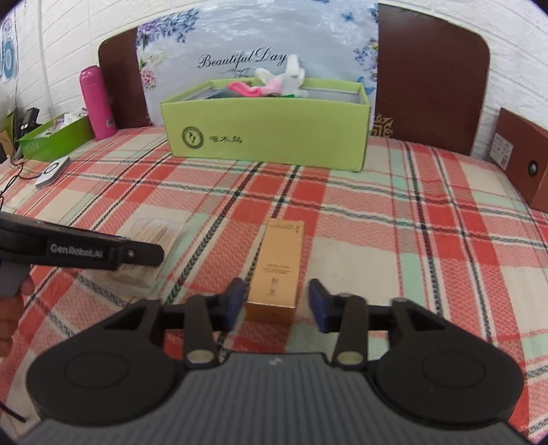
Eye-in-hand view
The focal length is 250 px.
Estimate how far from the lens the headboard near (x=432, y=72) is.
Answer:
0.308 m.
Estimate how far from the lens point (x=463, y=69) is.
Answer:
0.281 m.
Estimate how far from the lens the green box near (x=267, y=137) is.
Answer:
0.304 m.
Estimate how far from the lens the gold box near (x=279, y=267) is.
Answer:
0.149 m.
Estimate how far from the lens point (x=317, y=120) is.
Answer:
0.272 m.
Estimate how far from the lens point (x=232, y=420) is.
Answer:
0.036 m.
